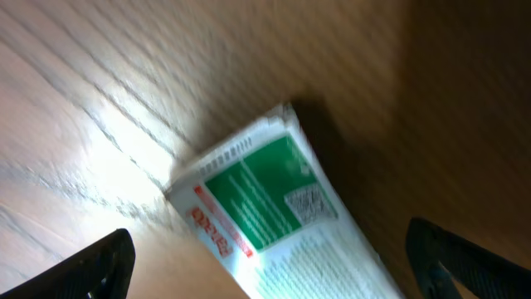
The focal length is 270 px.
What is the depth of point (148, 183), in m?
0.114
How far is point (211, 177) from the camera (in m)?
0.089
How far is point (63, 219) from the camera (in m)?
0.120
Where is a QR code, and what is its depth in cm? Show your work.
Pixel: (307, 202)
Edges: (294, 214), (324, 198)
Apparent span = sqrt((324 - 294)^2 + (214 - 198)^2) = 34 px
Physical span: about 1.2 cm
Depth = focal length * physical span / apparent span = 270 * 1.2 / 34 = 9.5 cm
